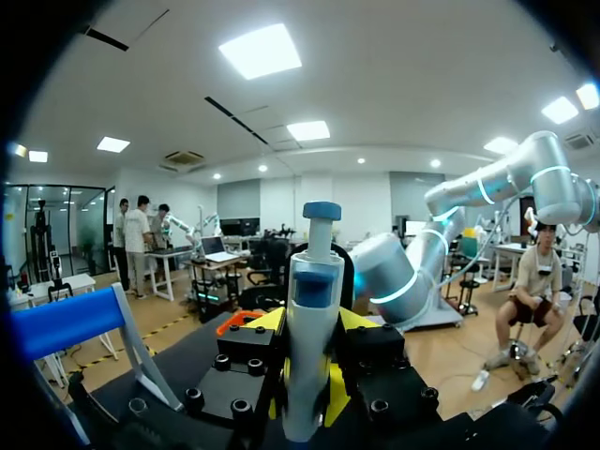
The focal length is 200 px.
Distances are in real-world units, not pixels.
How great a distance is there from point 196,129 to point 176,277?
2.913 m

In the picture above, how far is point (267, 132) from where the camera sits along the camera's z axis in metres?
2.913

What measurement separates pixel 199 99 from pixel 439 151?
4.186 meters

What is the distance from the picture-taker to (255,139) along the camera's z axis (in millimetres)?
3124

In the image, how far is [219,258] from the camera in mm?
2057

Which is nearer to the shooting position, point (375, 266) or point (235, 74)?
point (375, 266)

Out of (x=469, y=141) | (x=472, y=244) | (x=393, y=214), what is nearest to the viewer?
(x=472, y=244)

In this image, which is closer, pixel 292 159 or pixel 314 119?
pixel 314 119

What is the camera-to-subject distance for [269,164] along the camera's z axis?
14.299 ft

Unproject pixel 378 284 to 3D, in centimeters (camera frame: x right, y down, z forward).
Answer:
(11.6, 8.4, 31.5)

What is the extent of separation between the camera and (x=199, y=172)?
4094 mm

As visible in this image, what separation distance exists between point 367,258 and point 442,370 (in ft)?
5.143

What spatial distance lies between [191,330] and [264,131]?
9.857 ft

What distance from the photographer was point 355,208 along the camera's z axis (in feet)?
16.718

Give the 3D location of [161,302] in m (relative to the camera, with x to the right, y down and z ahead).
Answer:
(-2.250, 1.035, 2.289)

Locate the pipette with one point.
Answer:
[313, 309]

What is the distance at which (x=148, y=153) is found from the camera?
8.688 feet

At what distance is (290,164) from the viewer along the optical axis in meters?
4.464
